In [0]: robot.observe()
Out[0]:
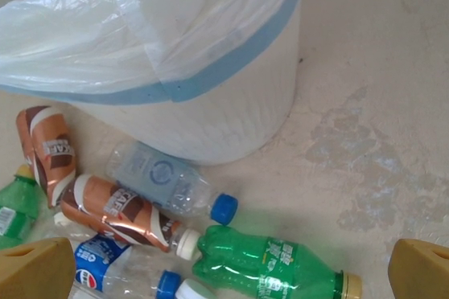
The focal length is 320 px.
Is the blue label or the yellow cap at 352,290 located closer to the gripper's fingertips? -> the yellow cap
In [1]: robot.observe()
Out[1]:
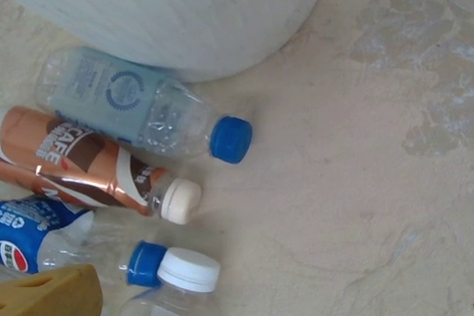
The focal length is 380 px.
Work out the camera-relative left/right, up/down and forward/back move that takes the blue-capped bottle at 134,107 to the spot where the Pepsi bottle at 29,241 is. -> 6.2 cm to the left / 8.8 cm down / 1.7 cm back
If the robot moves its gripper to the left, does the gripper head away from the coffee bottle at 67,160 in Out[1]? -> no
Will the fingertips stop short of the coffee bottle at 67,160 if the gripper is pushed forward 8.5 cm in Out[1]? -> yes
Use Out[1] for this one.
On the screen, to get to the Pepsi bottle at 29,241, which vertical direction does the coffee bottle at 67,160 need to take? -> down
